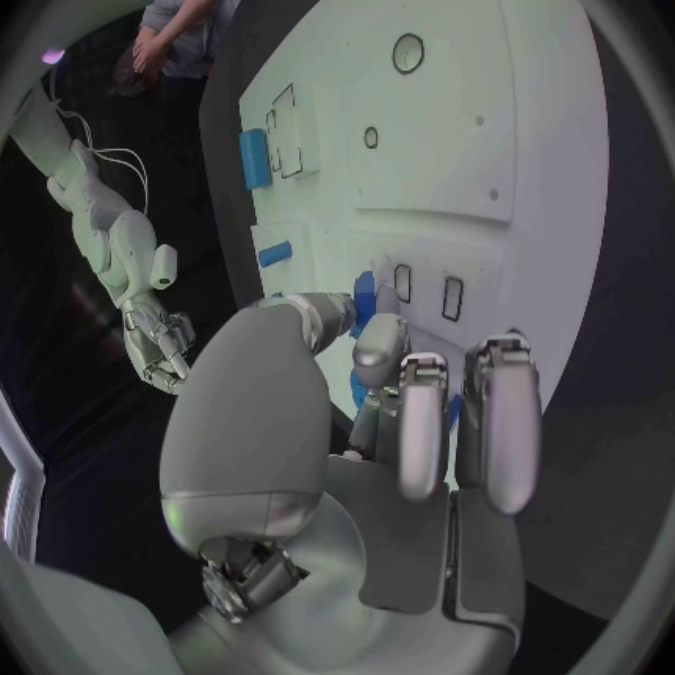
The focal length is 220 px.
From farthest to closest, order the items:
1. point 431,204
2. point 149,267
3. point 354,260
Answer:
point 149,267 > point 354,260 > point 431,204

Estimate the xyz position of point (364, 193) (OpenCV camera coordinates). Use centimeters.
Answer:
(1.9, -8.2, 13.8)

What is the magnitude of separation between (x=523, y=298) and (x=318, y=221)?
17.3 cm

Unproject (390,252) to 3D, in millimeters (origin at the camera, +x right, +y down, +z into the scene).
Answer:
(38, -48, 144)

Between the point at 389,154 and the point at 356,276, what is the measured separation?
0.084 meters

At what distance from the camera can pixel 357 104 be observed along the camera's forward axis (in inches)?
4.45

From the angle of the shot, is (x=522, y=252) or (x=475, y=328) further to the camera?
(x=475, y=328)

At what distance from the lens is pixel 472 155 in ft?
0.268

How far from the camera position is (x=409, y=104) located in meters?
0.091

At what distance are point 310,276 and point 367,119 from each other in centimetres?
14.0

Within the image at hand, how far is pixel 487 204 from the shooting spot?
0.086 metres

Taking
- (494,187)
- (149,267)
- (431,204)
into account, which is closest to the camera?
(494,187)

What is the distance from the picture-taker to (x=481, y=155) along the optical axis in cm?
7.8

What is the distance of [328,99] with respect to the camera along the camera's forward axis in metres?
0.128

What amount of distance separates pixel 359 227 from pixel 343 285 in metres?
0.051

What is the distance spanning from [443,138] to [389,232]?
2.48 inches

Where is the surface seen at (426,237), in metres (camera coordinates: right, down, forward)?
(0.056, -0.050, 0.121)

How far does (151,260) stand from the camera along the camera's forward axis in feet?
0.775

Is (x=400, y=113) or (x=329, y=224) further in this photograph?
(x=329, y=224)

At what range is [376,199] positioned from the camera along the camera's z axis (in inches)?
5.24

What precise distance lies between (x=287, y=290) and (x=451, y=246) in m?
0.211

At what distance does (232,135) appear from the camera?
26.3cm

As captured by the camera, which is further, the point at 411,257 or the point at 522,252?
the point at 411,257
